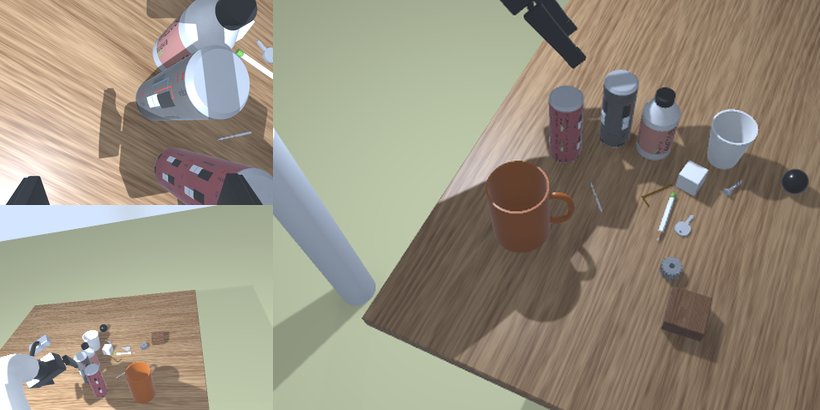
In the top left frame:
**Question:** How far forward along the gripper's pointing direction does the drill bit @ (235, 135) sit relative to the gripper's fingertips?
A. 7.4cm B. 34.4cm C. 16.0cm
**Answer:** C

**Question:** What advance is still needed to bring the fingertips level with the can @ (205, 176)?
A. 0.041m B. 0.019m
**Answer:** A

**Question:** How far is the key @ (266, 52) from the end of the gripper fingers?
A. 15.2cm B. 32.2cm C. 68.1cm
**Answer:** B

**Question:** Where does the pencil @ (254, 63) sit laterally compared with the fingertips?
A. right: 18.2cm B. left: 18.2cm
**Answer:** A

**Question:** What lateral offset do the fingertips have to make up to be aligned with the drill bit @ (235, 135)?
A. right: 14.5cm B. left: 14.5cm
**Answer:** A

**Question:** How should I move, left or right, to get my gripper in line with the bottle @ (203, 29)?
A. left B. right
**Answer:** B

